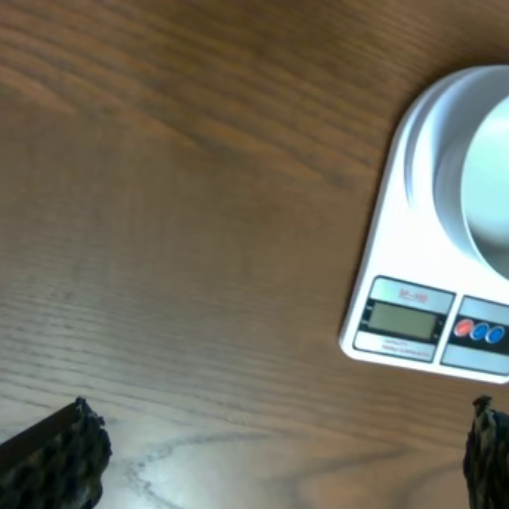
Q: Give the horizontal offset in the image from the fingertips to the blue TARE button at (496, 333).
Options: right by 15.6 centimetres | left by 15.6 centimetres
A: right by 15.6 centimetres
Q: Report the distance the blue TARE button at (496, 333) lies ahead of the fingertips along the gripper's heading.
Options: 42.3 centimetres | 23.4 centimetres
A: 23.4 centimetres
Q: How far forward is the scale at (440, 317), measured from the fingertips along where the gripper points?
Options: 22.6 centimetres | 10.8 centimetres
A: 22.6 centimetres
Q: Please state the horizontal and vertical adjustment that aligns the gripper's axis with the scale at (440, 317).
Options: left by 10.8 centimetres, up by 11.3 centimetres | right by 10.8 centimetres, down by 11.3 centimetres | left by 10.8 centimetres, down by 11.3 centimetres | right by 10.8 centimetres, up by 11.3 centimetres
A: right by 10.8 centimetres, down by 11.3 centimetres
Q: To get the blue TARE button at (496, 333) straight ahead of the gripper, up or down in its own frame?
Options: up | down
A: down
